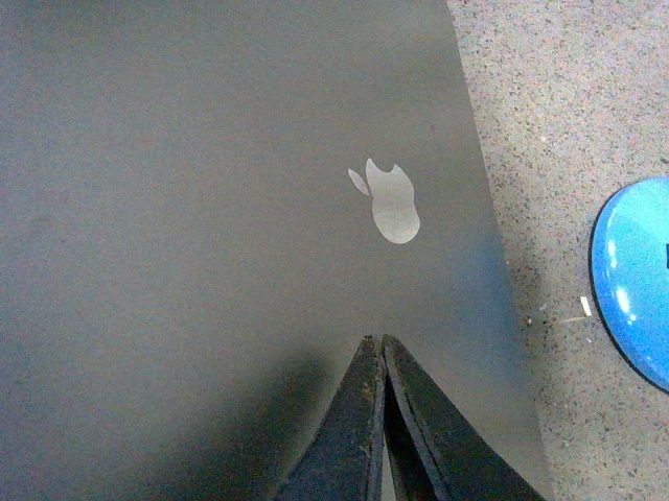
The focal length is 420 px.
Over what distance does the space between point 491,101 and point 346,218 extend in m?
0.137

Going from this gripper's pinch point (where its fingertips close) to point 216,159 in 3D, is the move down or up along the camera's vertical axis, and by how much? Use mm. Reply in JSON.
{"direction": "up", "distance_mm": 62}

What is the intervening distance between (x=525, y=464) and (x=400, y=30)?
0.242 metres

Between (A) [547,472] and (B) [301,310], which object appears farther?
(A) [547,472]

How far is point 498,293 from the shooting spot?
217 millimetres

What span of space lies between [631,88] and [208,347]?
34.3 centimetres

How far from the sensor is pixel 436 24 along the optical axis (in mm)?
251

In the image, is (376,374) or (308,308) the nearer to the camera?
(376,374)

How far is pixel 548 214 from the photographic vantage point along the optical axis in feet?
0.822

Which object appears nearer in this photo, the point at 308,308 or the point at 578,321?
the point at 308,308

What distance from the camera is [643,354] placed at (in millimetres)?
233

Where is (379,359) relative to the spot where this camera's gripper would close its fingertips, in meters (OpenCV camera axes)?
(0.002, 0.001, -0.007)

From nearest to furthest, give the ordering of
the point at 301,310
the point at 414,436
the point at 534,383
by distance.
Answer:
the point at 414,436
the point at 301,310
the point at 534,383

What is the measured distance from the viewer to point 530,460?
0.653ft

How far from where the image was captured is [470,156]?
0.763ft

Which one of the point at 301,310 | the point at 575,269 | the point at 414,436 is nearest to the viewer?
the point at 414,436

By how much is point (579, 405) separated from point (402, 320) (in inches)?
4.63

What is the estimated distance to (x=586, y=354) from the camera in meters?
0.234

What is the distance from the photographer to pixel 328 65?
21.9cm

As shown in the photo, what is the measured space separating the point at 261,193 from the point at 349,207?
4.5cm

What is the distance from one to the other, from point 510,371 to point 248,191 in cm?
15.5

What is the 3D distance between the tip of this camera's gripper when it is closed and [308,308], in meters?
0.073

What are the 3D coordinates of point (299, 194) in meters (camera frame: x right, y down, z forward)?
(-0.016, -0.028, 0.189)

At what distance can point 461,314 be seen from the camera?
207 mm

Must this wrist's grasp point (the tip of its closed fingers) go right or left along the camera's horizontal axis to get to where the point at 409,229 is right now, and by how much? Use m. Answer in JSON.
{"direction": "right", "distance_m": 0.029}

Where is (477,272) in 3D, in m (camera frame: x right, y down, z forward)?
(0.074, 0.009, 0.216)

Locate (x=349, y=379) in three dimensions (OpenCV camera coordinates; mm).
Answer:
(3, 24, 82)
